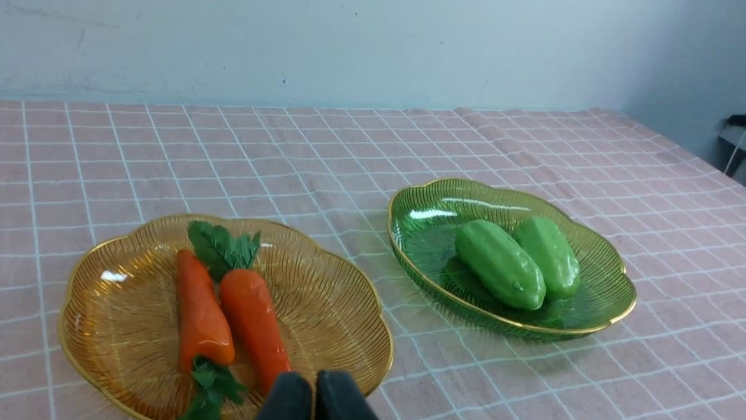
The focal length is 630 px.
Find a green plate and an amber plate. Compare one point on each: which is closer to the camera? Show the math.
Green plate: at (434, 207), depth: about 69.9 cm
Amber plate: at (117, 327), depth: about 47.9 cm
Depths: 47.9 < 69.9
Closer: amber plate
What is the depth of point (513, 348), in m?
0.574
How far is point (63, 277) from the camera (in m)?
0.514
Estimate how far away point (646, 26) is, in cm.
104.5
